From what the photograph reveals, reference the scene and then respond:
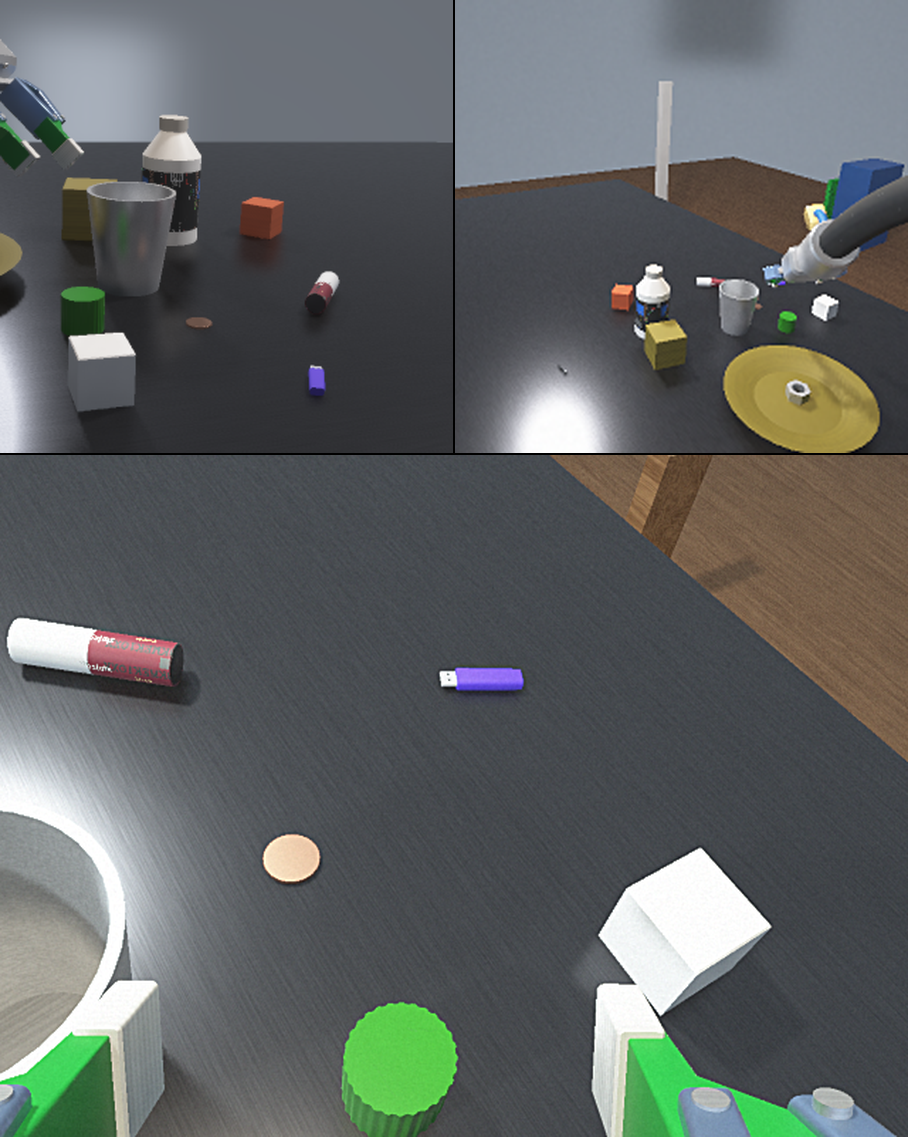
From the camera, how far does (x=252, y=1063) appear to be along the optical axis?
0.25 meters

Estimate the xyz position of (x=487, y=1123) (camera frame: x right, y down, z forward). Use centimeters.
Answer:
(1.0, 10.2, 24.7)

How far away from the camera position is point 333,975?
0.27 metres

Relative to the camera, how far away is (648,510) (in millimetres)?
1575

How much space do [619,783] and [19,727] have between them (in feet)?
0.80

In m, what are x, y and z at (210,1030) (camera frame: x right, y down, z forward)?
(-0.078, 0.074, 0.253)

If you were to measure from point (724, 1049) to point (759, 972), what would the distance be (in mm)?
36

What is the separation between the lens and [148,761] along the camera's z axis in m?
0.31

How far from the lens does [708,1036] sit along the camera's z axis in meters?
0.27

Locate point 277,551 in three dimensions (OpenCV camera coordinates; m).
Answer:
(-0.089, -0.124, 0.401)

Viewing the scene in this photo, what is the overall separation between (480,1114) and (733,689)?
0.24 metres

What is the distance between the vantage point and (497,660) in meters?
0.37

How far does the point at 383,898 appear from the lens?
0.29 m

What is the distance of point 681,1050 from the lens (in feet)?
0.89

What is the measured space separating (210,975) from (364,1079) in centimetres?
7.2

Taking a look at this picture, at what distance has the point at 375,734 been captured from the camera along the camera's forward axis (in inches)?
13.26
